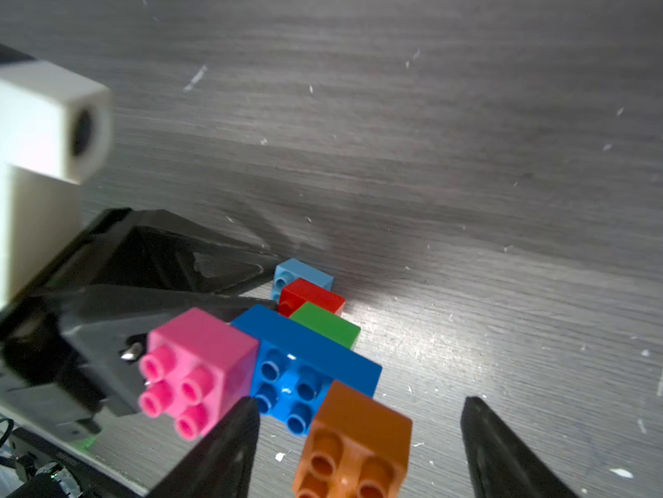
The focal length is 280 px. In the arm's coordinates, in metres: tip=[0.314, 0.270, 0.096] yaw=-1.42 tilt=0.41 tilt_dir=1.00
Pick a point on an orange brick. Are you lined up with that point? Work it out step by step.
Orange brick: pixel (354, 457)
Going straight down, the gripper lands at: (372, 409)
Gap right in the image ≈ -0.001 m
Gap up in the image ≈ -0.005 m
Image right, in the arm's axes = (cos(yaw), sin(yaw)) = (cos(-1.42), sin(-1.42)) = (0.150, -0.989)
Image up, in the arm's axes = (-sin(yaw), cos(yaw)) = (0.989, 0.150)
Move = gap right * image right + gap up * image up = -0.001 * (0.150, -0.989) + (-0.005) * (0.989, 0.150) = (-0.005, 0.000) m
Target = tip + move = (0.314, 0.270) + (-0.005, 0.000) = (0.309, 0.270) m
Length of the move = sqrt((-0.005)^2 + 0.000^2) = 0.005 m
Lined up (within 0.02 m)? 0.005 < 0.02, so yes
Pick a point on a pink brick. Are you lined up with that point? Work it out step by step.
Pink brick: pixel (197, 364)
Going straight down, the gripper lands at: (372, 409)
Gap right in the image ≈ -0.054 m
Gap up in the image ≈ 0.015 m
Image right, in the arm's axes = (cos(yaw), sin(yaw)) = (cos(-1.42), sin(-1.42)) = (0.150, -0.989)
Image up, in the arm's axes = (-sin(yaw), cos(yaw)) = (0.989, 0.150)
Move = gap right * image right + gap up * image up = -0.054 * (0.150, -0.989) + 0.015 * (0.989, 0.150) = (0.007, 0.056) m
Target = tip + move = (0.314, 0.270) + (0.007, 0.056) = (0.321, 0.326) m
Length of the move = sqrt(0.007^2 + 0.056^2) = 0.056 m
Lined up (within 0.02 m)? 0.056 >= 0.02, so no
